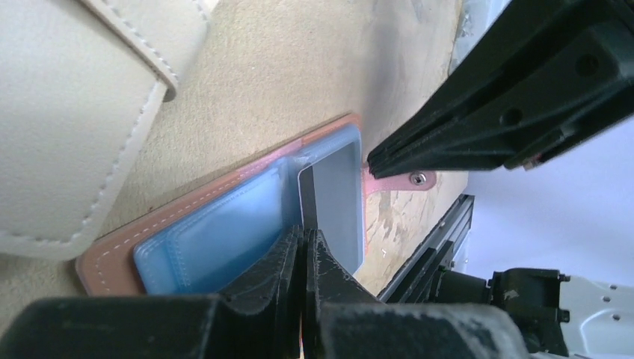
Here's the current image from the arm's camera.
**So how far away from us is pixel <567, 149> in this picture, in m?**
0.164 m

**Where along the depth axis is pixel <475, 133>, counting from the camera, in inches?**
6.1 in

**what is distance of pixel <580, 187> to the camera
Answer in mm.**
556 mm

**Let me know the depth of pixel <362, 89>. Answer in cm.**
20.7 cm

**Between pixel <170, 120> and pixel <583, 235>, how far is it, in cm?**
70.6 cm

